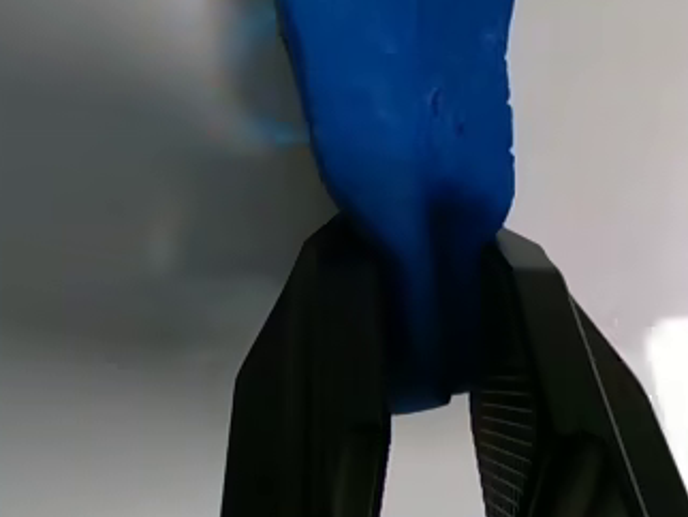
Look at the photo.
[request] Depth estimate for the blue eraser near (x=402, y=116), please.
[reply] Depth: 12.0 centimetres.
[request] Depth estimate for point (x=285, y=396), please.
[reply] Depth: 9.2 centimetres.
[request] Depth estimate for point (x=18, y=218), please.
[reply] Depth: 14.0 centimetres.
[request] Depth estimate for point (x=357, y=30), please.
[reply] Depth: 11.7 centimetres.
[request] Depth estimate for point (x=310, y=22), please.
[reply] Depth: 11.6 centimetres.
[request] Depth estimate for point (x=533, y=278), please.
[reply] Depth: 11.4 centimetres.
